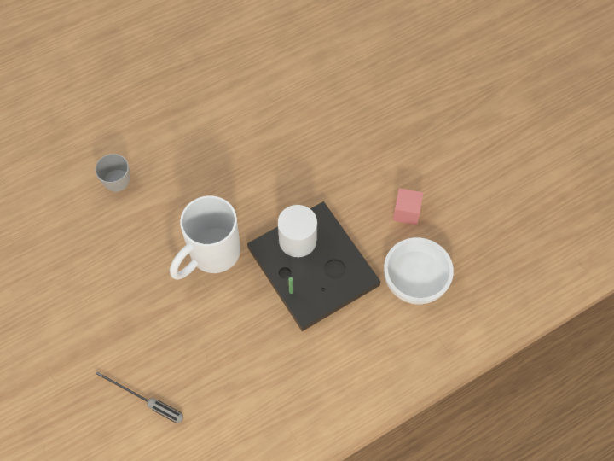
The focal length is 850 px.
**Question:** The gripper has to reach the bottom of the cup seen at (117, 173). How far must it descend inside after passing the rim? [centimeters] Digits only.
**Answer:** 3

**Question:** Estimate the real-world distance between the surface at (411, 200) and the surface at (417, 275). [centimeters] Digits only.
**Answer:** 10

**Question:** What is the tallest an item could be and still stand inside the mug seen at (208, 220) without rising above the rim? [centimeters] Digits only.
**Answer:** 9

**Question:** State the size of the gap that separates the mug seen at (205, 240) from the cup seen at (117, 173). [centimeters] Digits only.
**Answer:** 12

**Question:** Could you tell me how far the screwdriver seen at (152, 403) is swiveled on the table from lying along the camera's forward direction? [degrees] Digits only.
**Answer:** 62

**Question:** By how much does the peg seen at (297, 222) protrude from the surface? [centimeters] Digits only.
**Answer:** 5

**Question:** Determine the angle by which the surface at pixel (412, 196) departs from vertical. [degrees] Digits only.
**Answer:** 90

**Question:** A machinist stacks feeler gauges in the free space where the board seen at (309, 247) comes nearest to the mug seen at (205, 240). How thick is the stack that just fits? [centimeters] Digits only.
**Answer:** 1

